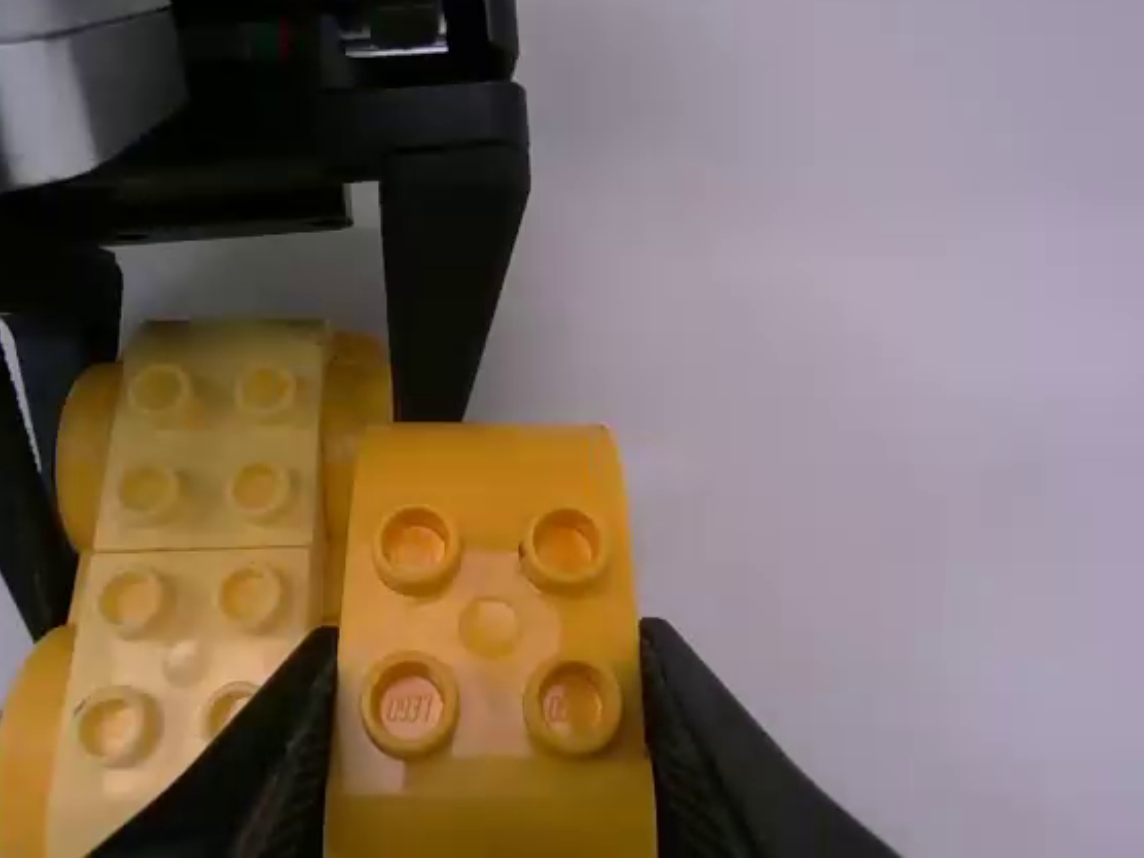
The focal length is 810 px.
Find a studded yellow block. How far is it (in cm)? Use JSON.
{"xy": [488, 708], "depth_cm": 8.2}
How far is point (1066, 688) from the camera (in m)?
0.149
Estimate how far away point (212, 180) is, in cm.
10.9
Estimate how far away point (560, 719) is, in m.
0.082
